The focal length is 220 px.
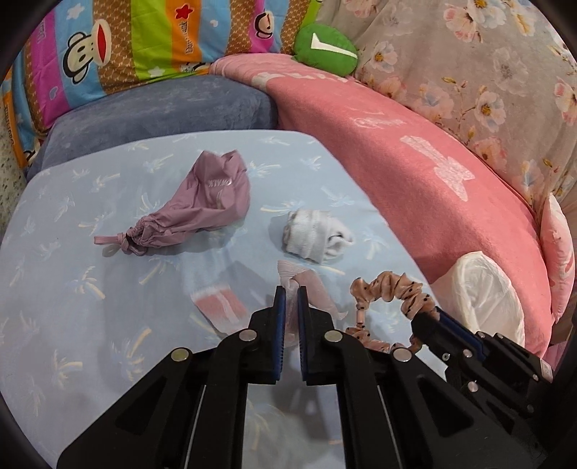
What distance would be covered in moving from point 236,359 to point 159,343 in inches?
5.15

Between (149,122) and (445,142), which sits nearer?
(149,122)

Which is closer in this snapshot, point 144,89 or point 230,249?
point 230,249

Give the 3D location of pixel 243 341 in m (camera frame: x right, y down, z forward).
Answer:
(-0.019, 0.039, 0.074)

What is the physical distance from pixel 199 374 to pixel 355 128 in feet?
1.654

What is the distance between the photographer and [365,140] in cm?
43.1

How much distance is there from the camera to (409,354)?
6.2 centimetres

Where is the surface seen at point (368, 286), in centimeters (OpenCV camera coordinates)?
(5.5, 3.7, 15.6)

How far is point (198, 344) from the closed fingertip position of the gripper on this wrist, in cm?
9.8

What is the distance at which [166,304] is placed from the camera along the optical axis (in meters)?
0.167

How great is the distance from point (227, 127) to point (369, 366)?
2.070 ft

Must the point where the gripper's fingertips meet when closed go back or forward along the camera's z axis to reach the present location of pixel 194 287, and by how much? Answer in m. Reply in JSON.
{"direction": "forward", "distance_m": 0.054}

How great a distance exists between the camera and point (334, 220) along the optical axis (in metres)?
0.219

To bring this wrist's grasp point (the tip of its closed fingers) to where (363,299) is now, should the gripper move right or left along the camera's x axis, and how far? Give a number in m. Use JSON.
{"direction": "right", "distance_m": 0.052}

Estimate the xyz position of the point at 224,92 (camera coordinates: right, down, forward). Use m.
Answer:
(-0.208, -0.435, 0.543)

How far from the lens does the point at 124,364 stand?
12.2cm

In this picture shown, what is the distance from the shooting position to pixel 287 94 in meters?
0.535

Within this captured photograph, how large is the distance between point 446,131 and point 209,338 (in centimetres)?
113.2

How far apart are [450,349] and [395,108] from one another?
2.948ft

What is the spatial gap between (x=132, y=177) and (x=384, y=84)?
1140mm

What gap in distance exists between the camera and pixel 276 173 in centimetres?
31.3

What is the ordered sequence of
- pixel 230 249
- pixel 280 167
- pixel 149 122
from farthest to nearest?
pixel 149 122, pixel 280 167, pixel 230 249

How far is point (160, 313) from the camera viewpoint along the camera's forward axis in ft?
0.527

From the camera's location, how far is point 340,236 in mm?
216

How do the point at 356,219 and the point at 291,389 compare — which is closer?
the point at 291,389

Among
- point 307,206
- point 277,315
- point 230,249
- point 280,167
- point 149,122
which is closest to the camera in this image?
point 277,315

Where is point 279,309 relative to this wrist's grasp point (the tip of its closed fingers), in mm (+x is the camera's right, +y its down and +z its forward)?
(-6, -2, -34)
